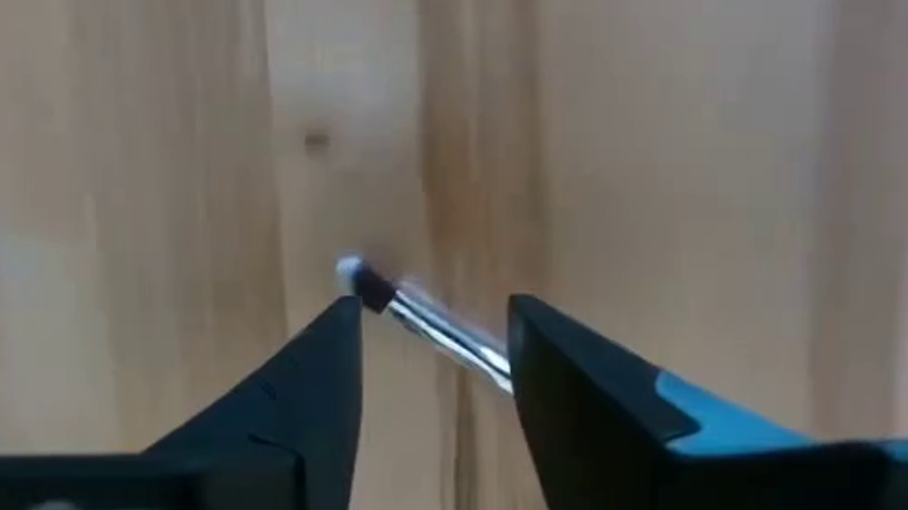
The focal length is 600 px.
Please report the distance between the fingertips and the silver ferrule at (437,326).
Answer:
0.3 cm
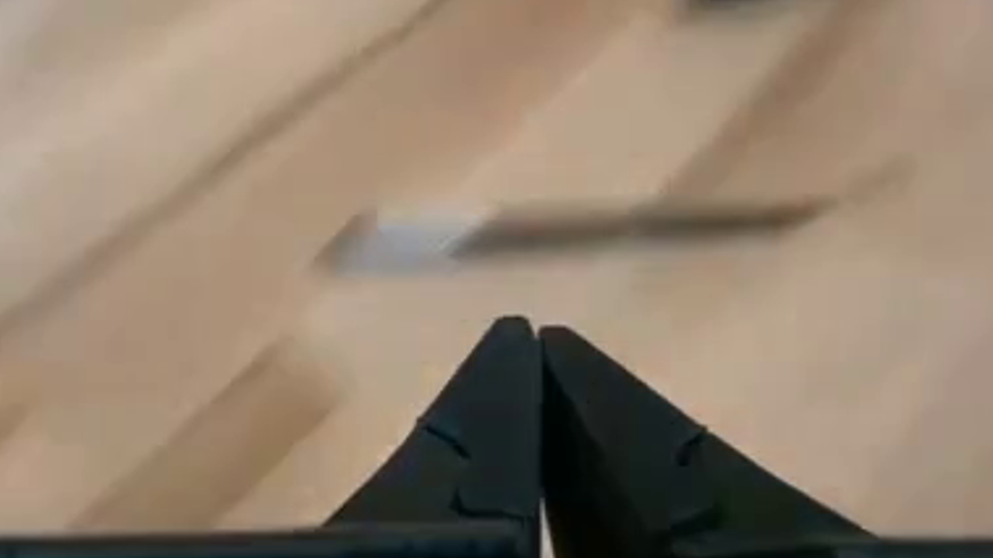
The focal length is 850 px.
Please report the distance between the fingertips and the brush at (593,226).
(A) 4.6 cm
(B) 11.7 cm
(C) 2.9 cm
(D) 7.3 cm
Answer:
(B) 11.7 cm
